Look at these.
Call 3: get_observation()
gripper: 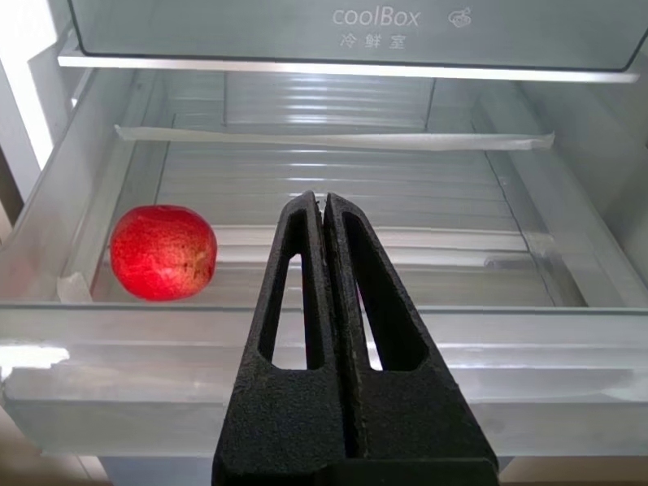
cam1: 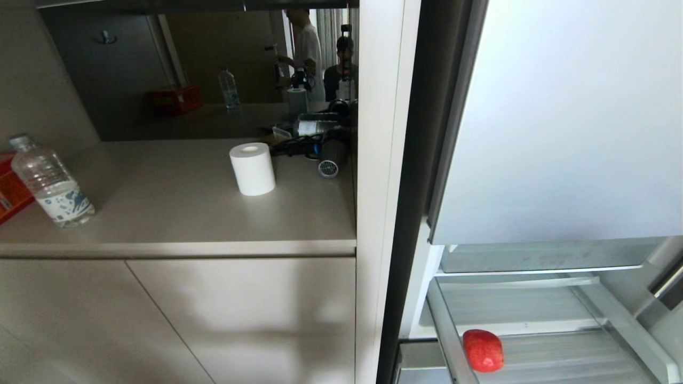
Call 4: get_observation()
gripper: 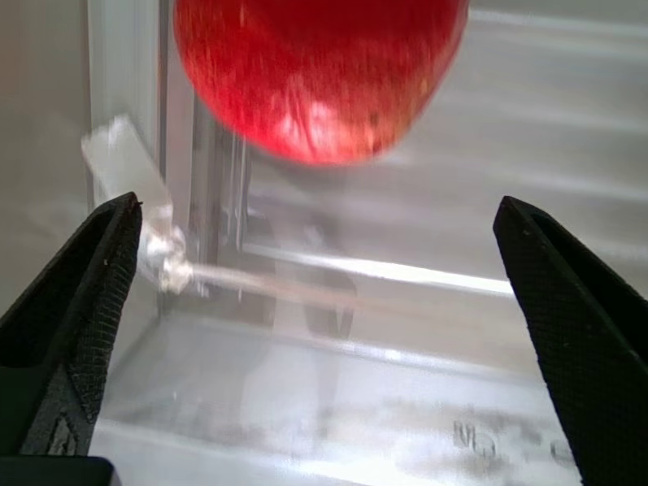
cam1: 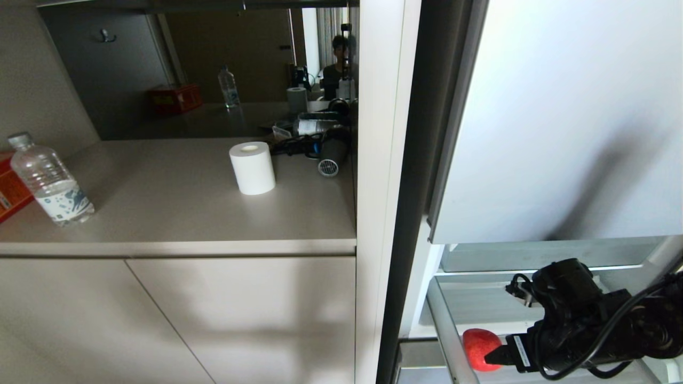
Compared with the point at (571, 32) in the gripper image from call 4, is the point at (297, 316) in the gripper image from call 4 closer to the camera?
No
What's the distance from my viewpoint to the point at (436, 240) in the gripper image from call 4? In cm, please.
23.1
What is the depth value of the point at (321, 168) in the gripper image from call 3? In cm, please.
56.6
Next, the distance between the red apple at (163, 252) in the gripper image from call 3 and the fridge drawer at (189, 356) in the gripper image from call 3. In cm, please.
14.4
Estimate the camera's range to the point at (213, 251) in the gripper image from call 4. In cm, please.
23.8
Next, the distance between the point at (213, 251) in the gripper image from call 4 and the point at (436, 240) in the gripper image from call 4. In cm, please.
9.9
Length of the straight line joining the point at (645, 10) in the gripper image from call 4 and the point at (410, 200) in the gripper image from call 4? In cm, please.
10.6
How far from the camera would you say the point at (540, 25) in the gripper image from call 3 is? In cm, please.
46.2
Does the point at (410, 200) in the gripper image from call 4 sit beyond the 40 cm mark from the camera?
No
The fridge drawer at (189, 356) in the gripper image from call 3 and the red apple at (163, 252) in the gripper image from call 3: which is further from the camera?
red apple
